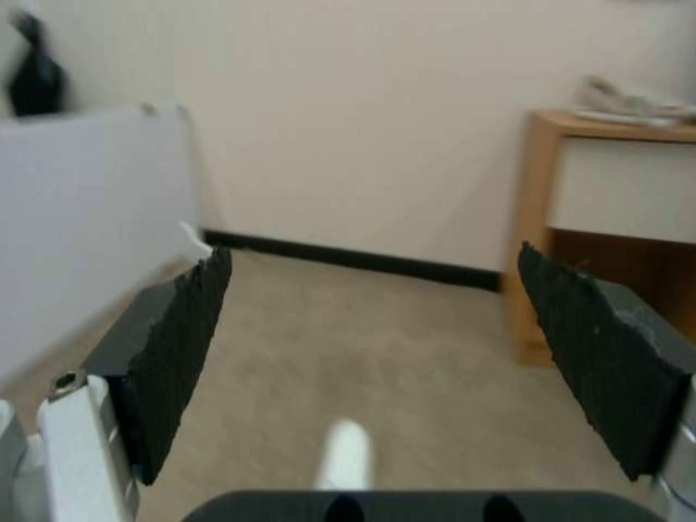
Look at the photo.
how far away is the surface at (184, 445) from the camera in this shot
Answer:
~68.4 cm.
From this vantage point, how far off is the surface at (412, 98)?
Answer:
~105.6 cm.
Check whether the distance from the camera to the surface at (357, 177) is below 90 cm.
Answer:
No.
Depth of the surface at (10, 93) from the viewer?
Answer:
~133.8 cm.
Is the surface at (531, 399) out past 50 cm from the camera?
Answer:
Yes.
